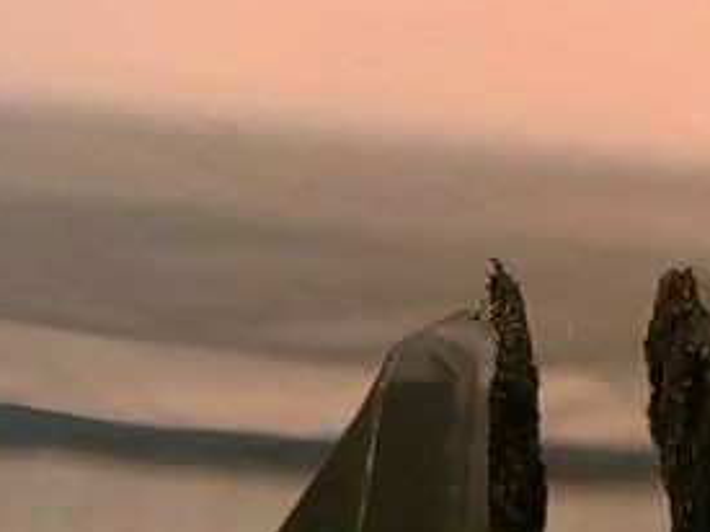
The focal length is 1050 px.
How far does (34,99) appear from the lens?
35.5cm

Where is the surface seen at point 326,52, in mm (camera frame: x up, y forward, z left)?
(73, 358, 9)

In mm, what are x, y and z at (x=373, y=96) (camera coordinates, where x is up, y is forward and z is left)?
(57, 353, -7)

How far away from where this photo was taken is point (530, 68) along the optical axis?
0.358 m

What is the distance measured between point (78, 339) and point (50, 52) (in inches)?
6.17

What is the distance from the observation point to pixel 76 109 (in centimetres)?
35.5

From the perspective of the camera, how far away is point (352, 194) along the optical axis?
367 mm

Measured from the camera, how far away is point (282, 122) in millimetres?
353

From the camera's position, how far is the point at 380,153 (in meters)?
0.357

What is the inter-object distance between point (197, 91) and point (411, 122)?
2.81 inches

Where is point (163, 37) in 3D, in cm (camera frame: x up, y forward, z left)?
(7.7, 35.9, 6.3)

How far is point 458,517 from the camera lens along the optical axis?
0.066 meters

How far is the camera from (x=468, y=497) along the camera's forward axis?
0.067m

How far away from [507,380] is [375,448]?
0.012m

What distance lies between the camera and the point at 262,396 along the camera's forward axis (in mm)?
508
